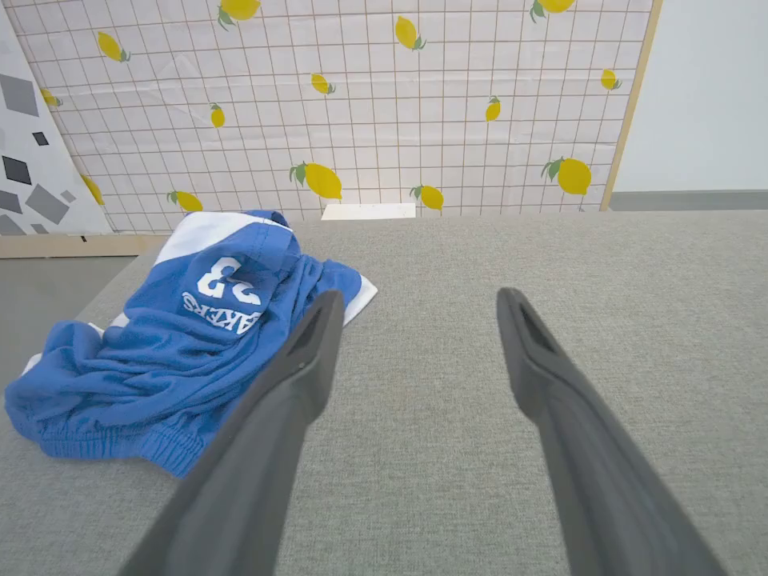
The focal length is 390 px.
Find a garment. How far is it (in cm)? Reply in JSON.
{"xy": [130, 390], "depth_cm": 19.8}
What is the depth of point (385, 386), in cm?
23.9
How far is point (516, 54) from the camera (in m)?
0.754
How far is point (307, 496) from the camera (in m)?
0.190
